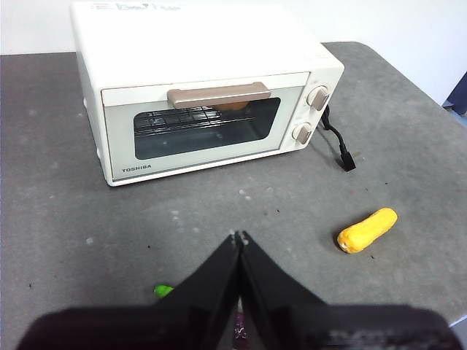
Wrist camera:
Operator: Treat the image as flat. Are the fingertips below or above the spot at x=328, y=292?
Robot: above
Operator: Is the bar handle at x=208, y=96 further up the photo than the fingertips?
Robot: yes
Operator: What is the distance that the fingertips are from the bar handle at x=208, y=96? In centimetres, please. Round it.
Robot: 32 centimetres
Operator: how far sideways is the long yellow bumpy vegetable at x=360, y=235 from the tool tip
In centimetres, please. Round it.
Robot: 19 centimetres to the right
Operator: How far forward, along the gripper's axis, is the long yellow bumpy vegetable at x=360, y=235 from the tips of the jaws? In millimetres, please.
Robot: 345 millimetres
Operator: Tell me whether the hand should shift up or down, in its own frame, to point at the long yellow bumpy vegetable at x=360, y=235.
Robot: down
